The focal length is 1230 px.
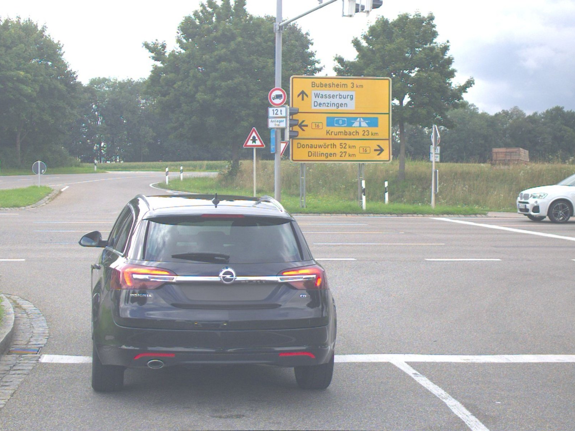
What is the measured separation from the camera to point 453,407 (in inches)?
349

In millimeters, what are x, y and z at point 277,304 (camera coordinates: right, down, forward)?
(-69, 603, 8371)

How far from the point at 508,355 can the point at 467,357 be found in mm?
529

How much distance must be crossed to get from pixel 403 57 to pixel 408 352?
1785 inches

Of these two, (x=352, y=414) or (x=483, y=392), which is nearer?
(x=352, y=414)

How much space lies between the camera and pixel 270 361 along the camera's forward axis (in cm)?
843

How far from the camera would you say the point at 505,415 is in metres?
8.49

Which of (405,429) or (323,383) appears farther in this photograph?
(323,383)

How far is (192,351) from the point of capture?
832 centimetres

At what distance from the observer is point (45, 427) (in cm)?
787

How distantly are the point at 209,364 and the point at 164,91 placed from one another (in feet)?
207

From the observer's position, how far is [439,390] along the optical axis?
9.55 m

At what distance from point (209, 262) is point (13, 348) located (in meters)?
3.58

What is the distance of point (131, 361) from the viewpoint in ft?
27.3

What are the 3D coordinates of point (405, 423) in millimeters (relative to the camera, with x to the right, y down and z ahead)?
(794, 1390, 8290)

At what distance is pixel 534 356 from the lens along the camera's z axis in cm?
1160

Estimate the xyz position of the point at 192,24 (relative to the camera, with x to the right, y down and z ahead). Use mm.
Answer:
(-5497, -11017, 71410)

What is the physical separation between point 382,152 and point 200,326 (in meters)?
32.8

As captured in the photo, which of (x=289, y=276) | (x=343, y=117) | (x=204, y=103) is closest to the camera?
(x=289, y=276)

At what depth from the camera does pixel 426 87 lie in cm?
5587

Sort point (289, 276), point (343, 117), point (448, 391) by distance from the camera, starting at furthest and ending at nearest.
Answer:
point (343, 117)
point (448, 391)
point (289, 276)

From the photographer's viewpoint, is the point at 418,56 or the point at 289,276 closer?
the point at 289,276

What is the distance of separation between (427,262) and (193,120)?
4889cm
